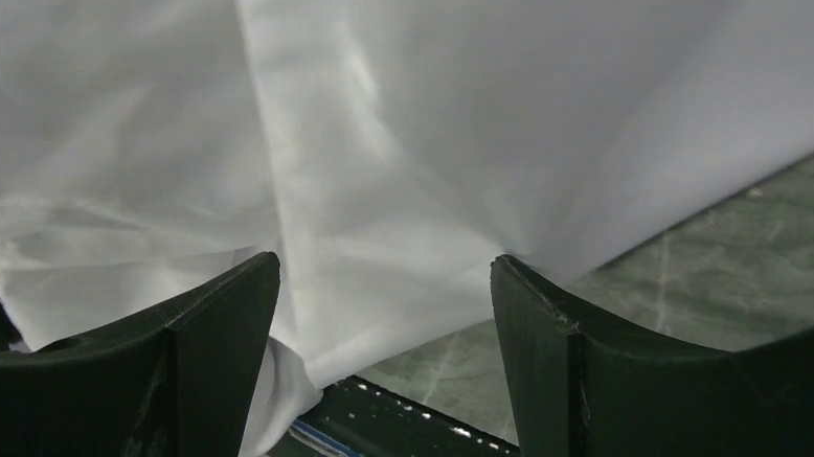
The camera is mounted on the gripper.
if the hand moves 40mm straight ahead, does it still fall short of the fabric at (392, 116)
Yes or no?
=> no
Could you work out how far sideways the hand needs to shift to line up with the fabric at (392, 116)?
=> right by 3mm
